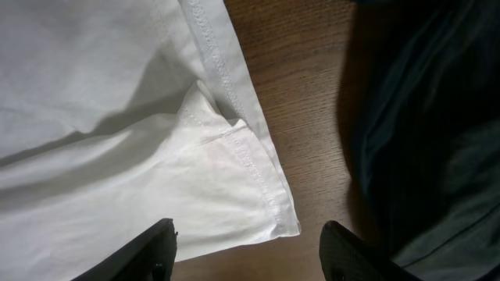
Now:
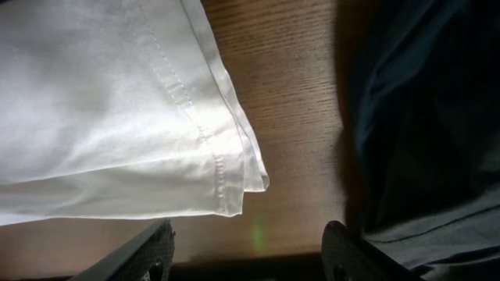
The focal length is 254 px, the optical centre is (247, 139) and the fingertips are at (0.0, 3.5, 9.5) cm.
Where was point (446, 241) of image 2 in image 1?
[449, 263]
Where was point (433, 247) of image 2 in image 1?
[442, 270]
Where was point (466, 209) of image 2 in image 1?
[449, 228]
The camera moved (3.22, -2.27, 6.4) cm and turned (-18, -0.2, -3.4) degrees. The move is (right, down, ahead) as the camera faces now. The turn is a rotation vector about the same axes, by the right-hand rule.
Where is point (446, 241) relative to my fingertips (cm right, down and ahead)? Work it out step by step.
Match in image 1: (449, 263)
Lens distortion: small
With the camera's turn undone = (449, 263) rotated by (18, 0.2, 3.4) degrees = (426, 185)
Disparity in y = 185 - 241 = -56 px
Pixels from centre = 185 - 139 = 46 px
Depth = (focal length * move down - pixels from centre * move ahead) / disparity = (254 * (-2.27) - 46 * 6.4) / (-56) = (-576.58 - 294.4) / (-56) = -870.98 / (-56) = 15.6 cm
Right of the camera ~ 12.4 cm
Down from the camera ~ 6.3 cm
From the fingertips = (right, down, depth) - fingertips = (12.4, 6.3, 15.6) - (0.0, 3.5, 9.5) = (12.4, 2.8, 6.1) cm
If I closed now, would that point be between the fingertips? no
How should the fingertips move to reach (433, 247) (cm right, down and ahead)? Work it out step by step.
Match in image 1: (442, 270)
Lens distortion: small
With the camera's turn undone = (442, 270) rotated by (18, 0.2, 3.4) degrees = (418, 191)
Disparity in y = 191 - 247 = -56 px
Pixels from centre = 191 - 139 = 52 px
Depth = (focal length * move down - pixels from centre * move ahead) / disparity = (254 * (-2.27) - 52 * 6.4) / (-56) = (-576.58 - 332.8) / (-56) = -909.38 / (-56) = 16.2 cm
Right of the camera = (x - centre x) * depth / focal length = (433 - 247) * 16.2 / 254 = 11.9 cm
Down from the camera = (y - centre y) * depth / focal length = (247 - 139) * 16.2 / 254 = 6.9 cm
From the fingertips = (right, down, depth) - fingertips = (11.9, 6.9, 16.2) - (0.0, 3.5, 9.5) = (11.9, 3.4, 6.7) cm
If I closed now, would that point be between the fingertips? no
